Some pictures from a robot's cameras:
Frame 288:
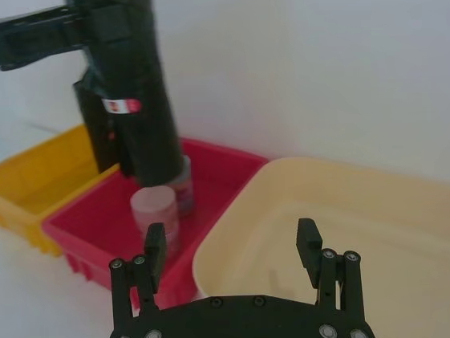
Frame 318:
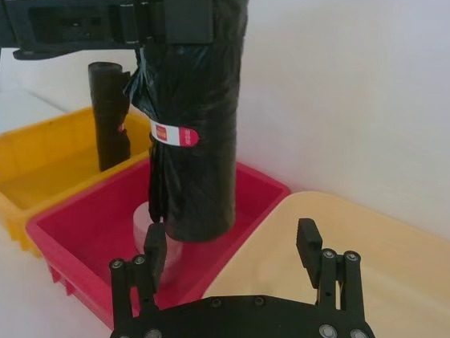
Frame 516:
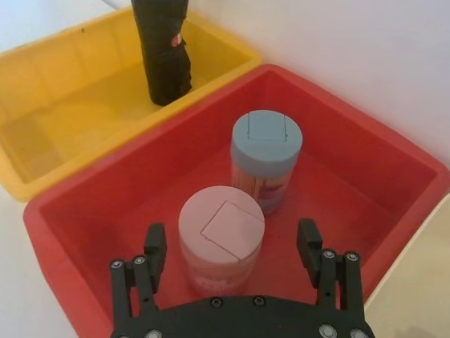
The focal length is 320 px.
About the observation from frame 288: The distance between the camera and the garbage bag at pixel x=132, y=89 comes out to 22.8 cm.
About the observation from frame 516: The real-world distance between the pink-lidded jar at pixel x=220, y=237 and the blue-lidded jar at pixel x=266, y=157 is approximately 6.5 cm.
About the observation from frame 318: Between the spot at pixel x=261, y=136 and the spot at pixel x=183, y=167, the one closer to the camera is the spot at pixel x=183, y=167.
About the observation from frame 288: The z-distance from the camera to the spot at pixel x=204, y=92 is 46.3 cm.
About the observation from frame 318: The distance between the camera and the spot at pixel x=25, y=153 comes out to 43.9 cm.
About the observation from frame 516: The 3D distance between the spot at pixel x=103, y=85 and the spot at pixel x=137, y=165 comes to 17.5 cm.
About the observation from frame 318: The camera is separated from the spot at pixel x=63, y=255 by 26.6 cm.
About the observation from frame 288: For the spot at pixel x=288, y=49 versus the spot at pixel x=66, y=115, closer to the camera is the spot at pixel x=288, y=49.
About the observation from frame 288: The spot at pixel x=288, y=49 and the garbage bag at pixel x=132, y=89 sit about 22.5 cm from each other.
